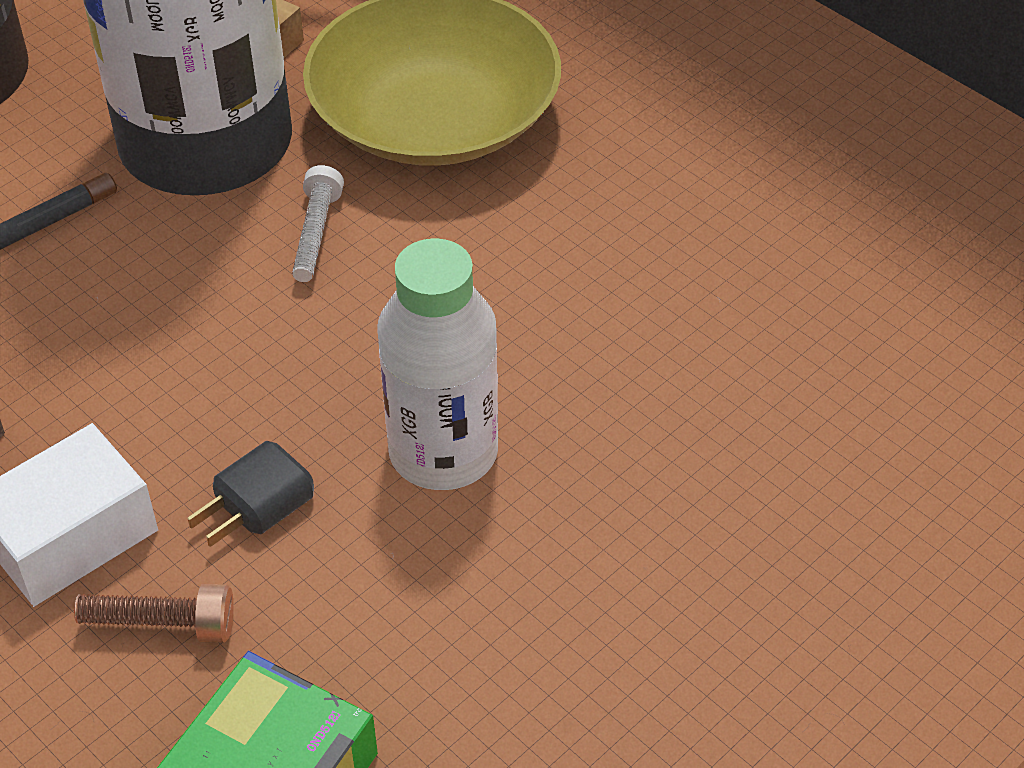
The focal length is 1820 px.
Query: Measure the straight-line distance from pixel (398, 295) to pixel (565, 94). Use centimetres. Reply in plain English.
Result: Close to 26.7 cm.
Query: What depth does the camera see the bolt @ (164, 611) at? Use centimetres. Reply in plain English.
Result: 71.7 cm, roughly.
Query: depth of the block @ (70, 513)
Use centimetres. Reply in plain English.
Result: Somewhere near 72.6 cm.
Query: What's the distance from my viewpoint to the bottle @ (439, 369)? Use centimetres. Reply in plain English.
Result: Around 71.5 cm.
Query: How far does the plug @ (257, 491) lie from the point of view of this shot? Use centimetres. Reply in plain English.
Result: Looks like 75.3 cm.
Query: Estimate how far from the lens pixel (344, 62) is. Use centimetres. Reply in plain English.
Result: It's about 93.1 cm away.
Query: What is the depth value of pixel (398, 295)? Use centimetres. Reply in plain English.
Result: 70.9 cm or so.
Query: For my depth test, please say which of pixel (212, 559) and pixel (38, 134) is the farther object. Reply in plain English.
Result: Pixel (38, 134) lies farther out.
